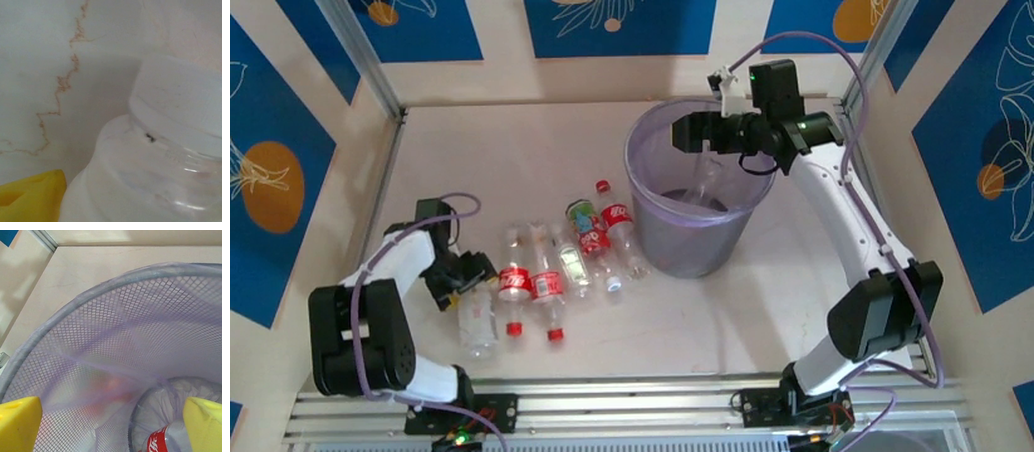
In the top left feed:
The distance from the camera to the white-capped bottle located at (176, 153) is 7cm.
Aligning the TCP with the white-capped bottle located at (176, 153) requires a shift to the right.
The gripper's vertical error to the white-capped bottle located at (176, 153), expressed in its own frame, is 3cm up.
